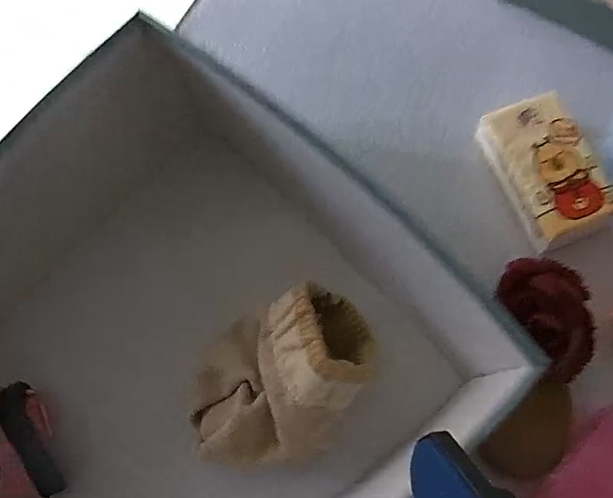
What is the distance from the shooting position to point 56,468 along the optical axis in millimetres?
203

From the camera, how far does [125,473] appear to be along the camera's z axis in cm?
20.4

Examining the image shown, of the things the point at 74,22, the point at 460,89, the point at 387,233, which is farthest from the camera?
the point at 74,22

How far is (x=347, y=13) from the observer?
0.293 meters

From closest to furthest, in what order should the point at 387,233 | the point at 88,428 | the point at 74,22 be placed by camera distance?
the point at 387,233 → the point at 88,428 → the point at 74,22

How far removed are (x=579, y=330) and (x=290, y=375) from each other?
124 mm

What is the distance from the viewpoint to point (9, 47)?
1.124m

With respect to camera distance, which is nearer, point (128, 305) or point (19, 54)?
point (128, 305)

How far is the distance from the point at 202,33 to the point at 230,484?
27.4cm

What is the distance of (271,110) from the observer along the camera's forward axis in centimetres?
16.4

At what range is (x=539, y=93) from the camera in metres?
0.260

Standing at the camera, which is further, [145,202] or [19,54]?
[19,54]

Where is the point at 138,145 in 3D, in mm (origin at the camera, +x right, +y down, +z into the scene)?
(-79, -51, 225)

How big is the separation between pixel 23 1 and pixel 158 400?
4.886ft

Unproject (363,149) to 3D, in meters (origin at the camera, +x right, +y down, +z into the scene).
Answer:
(0.031, -0.053, 0.261)

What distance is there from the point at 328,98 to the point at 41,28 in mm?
1237

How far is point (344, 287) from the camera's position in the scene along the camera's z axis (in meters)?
0.232

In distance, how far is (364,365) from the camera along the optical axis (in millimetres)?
185

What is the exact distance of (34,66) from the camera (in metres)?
1.082

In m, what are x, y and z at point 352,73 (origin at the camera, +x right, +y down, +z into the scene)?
(0.030, -0.103, 0.277)

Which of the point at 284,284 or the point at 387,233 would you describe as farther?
the point at 284,284

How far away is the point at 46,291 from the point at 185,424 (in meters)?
0.104

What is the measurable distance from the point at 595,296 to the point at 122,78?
0.247m
